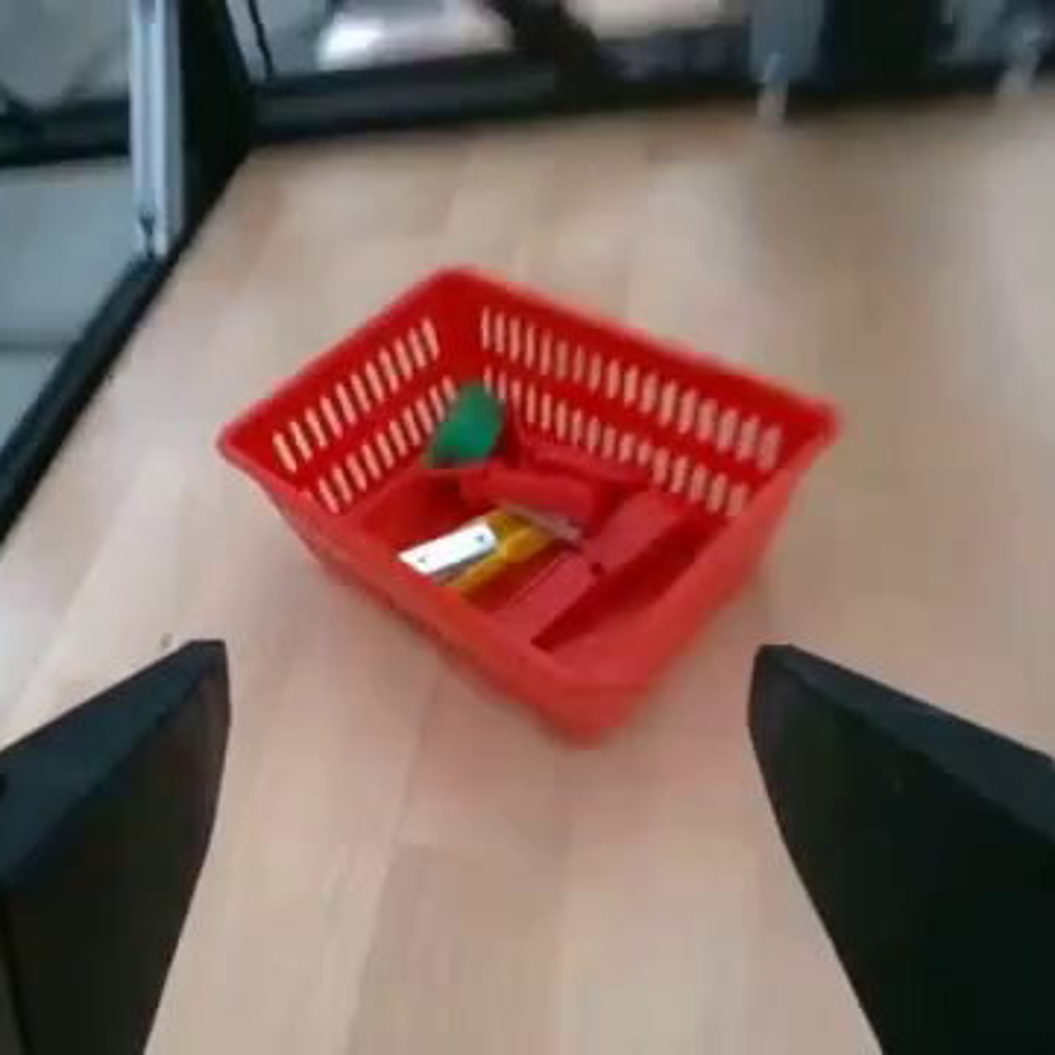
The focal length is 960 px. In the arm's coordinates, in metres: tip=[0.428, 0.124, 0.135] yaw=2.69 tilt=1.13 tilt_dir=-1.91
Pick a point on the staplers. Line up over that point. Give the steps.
Staplers: pixel (575, 558)
Spot straight below the gripper: (600, 1053)
Gap right in the picture ≈ 0.012 m (measured in the arm's xy plane; from this camera angle, the point appears left of the landing spot)
Gap up in the picture ≈ 0.143 m
Picture right, in the arm's axes = (cos(yaw), sin(yaw)) = (cos(2.69), sin(2.69)) = (-0.900, 0.436)
Picture up, in the arm's axes = (-sin(yaw), cos(yaw)) = (-0.436, -0.900)
Move = gap right · picture right + gap up · picture up = 0.012 · (-0.900, 0.436) + 0.143 · (-0.436, -0.900) = (-0.073, -0.123) m
Goal = tip + move = (0.428, 0.124) + (-0.073, -0.123) = (0.355, 0.001) m
Distance to move = √((-0.073)² + (-0.123)²) = 0.143 m
Lined up already (within 0.02 m)? 0.143 ≥ 0.02, so no
